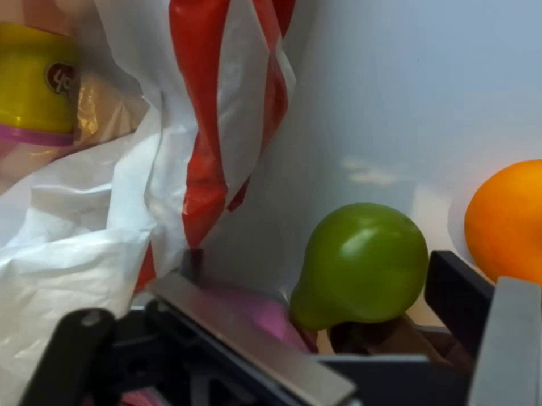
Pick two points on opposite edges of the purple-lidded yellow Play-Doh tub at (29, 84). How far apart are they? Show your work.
Physical size ≈ 5.7 cm
Edges: (20, 141), (46, 30)
Apparent size = sqrt((46 - 20)^2 + (141 - 30)^2) = 114 px
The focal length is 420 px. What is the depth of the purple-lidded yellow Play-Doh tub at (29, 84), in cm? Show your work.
Depth = focal length * physical size / apparent size = 420 * 5.7 / 114 = 21.0 cm
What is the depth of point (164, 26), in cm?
15.0
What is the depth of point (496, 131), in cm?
24.1
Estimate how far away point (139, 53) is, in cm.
17.8
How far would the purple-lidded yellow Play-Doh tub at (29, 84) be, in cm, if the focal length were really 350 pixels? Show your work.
Depth = focal length * physical size / apparent size = 350 * 5.7 / 114 = 17.5 cm
